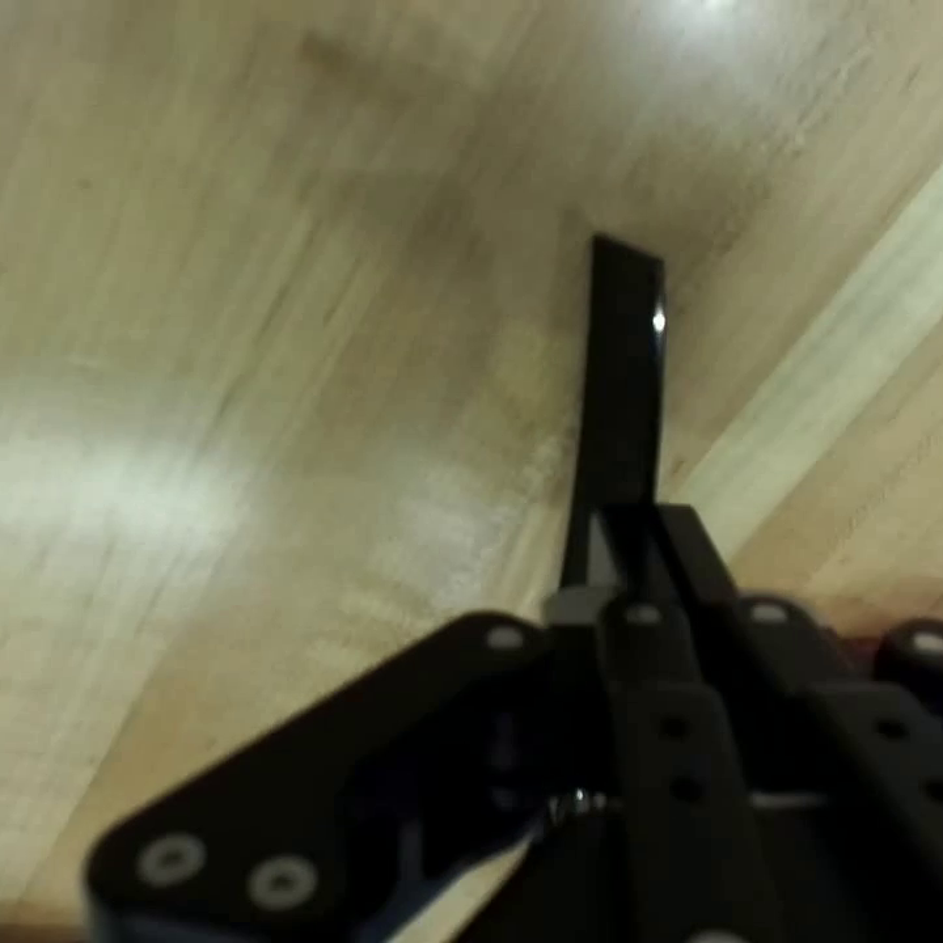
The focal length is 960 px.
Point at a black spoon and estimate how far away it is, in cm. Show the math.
Location: (622, 367)
Opposite edges: (581, 409), (661, 416)
Span in the image = √((661 - 581)² + (416 - 409)²) = 80 px
Physical span ≈ 1.4 cm
Distance from the camera = focal length · physical span / span in the image = 960 · 1.4 / 80 = 16.8 cm
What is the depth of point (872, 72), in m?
0.152
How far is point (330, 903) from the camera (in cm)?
8.5
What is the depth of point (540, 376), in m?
0.170
